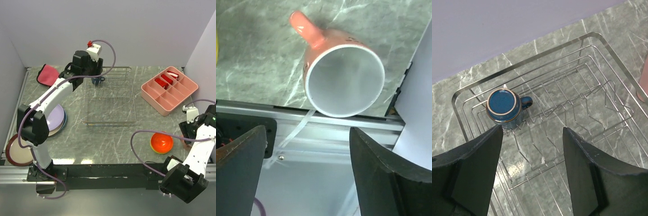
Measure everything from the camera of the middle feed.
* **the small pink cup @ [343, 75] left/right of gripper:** Right.
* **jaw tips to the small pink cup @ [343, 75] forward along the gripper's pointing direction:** 9.5 centimetres.
